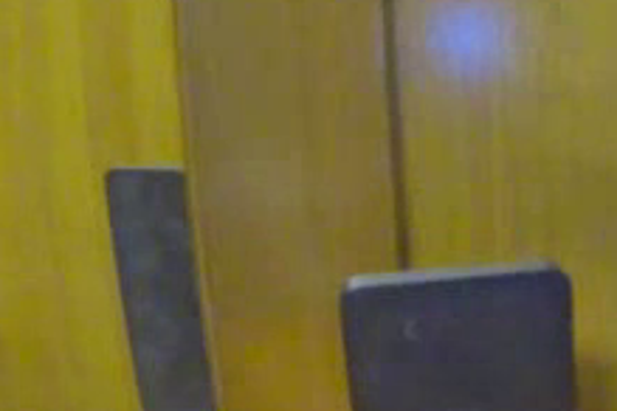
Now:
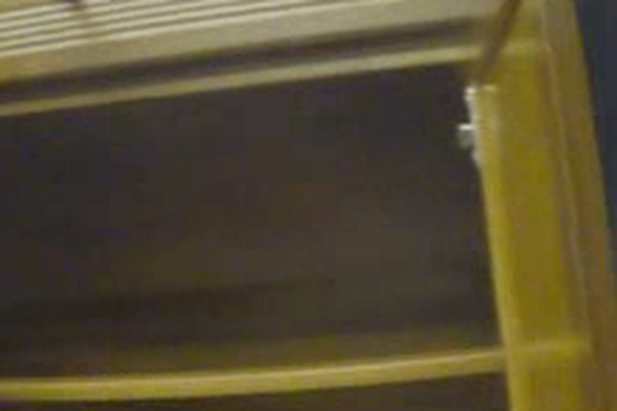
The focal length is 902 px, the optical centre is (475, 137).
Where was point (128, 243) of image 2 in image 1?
out of view
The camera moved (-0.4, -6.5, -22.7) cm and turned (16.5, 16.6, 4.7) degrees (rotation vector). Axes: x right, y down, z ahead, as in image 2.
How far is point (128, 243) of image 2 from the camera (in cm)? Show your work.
Match in image 1: out of view, so can't triangulate
Estimated depth ≈ 85.2 cm
